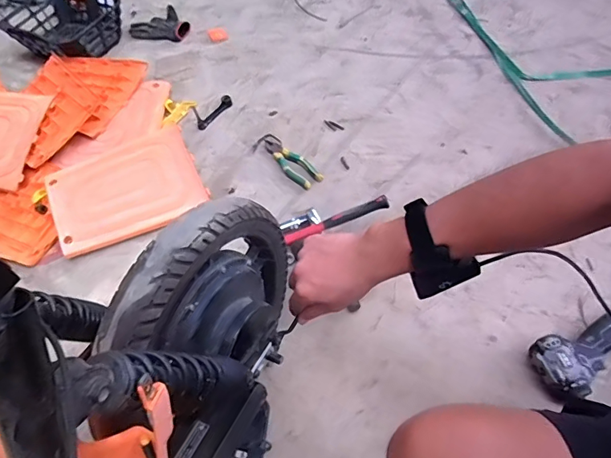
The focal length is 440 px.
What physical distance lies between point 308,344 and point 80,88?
87.6 cm

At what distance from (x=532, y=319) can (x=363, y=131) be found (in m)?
0.573

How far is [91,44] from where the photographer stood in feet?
4.674

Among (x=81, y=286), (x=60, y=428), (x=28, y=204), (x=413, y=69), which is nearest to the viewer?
(x=60, y=428)

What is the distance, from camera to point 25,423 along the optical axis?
0.235m

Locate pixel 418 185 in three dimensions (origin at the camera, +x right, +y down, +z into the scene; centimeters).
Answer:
(25.2, -9.5, 95.9)

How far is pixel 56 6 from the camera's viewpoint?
1.458 m

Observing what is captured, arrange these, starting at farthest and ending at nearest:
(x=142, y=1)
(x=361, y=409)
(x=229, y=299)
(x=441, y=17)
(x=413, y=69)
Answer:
(x=142, y=1)
(x=441, y=17)
(x=413, y=69)
(x=361, y=409)
(x=229, y=299)

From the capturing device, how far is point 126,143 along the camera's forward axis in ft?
3.612

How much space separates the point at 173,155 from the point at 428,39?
0.811m

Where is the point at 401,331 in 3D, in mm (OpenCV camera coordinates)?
(179, 190, 795)

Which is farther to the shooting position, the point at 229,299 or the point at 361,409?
the point at 361,409

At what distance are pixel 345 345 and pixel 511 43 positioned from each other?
0.994 metres

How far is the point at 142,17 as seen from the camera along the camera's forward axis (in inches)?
59.05

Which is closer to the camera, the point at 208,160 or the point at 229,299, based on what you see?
the point at 229,299

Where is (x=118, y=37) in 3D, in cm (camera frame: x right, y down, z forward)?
(-59.7, -61.3, 143.7)

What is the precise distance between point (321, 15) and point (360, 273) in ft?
3.965

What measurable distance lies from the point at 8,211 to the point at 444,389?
3.373 feet

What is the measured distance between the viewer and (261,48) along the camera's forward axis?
4.392 feet

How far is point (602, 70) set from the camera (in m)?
1.123

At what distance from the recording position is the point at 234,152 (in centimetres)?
109.4

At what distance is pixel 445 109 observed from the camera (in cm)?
110.2

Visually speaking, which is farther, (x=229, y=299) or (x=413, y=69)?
(x=413, y=69)
